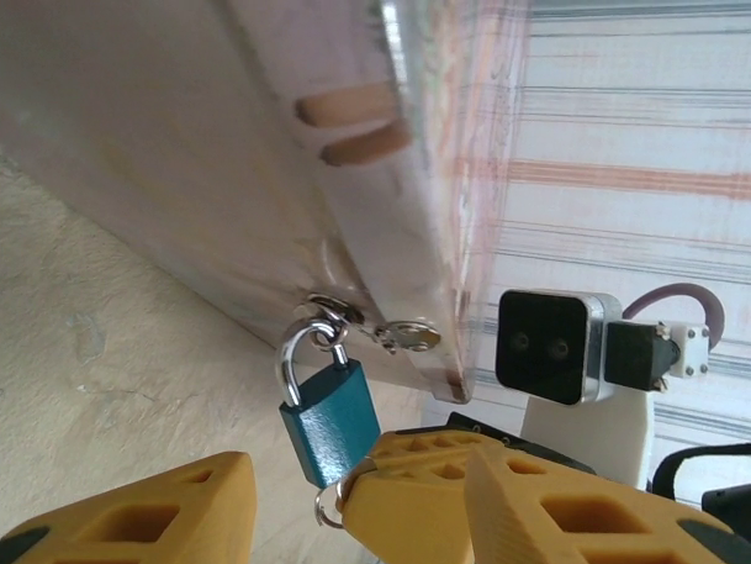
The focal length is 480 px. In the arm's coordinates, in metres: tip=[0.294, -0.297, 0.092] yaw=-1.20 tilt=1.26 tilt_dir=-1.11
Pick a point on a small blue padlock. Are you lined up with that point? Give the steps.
Small blue padlock: at (328, 422)
Spot straight below the gripper: (62, 405)
Gap right in the image ≈ 0.014 m
Gap up in the image ≈ -0.001 m
Image right, in the arm's axes = (cos(yaw), sin(yaw)) = (cos(-1.20), sin(-1.20)) = (0.362, -0.932)
Image up, in the arm's axes = (-sin(yaw), cos(yaw)) = (0.932, 0.362)
Move = gap right × image right + gap up × image up = 0.014 × (0.362, -0.932) + (-0.001) × (0.932, 0.362) = (0.004, -0.013) m
Goal = tip + move = (0.294, -0.297) + (0.004, -0.013) = (0.298, -0.310) m
Distance to move = √(0.004² + (-0.013)²) = 0.014 m
Lined up (within 0.02 m)? 0.014 < 0.02, so yes
